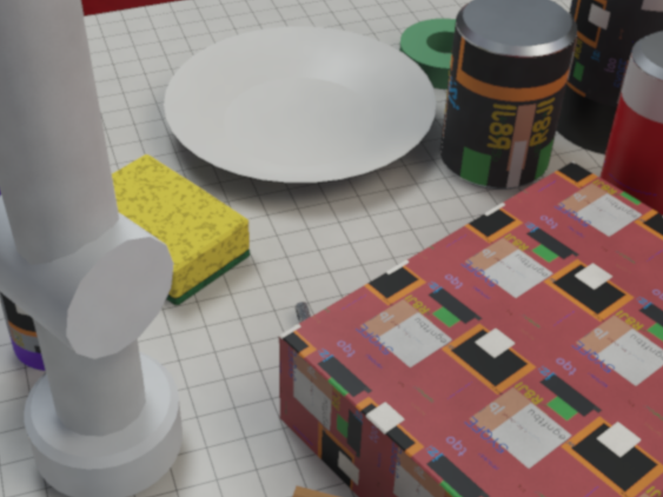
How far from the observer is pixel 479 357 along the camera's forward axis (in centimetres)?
50.3

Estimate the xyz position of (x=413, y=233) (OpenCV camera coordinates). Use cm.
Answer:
(5.2, -0.9, 66.7)

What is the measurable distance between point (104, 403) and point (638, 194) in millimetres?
331

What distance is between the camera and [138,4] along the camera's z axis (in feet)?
8.40

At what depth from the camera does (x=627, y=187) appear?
619 mm

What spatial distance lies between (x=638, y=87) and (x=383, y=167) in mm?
191

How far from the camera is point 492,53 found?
2.069 feet

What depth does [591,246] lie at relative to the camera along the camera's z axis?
56.3 centimetres

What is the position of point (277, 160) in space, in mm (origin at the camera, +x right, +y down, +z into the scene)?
(-37, -60, 712)

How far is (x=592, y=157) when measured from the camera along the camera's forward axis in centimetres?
73.0

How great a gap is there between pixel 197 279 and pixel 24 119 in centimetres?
25.5

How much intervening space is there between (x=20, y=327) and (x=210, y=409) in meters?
0.11

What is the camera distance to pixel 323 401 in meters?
0.50

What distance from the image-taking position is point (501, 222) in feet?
1.89

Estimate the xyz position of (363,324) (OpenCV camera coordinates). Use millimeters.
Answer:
(16, 37, 516)

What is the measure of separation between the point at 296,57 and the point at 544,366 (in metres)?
0.38

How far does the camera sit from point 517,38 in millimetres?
633

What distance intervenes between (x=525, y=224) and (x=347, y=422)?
15.9cm
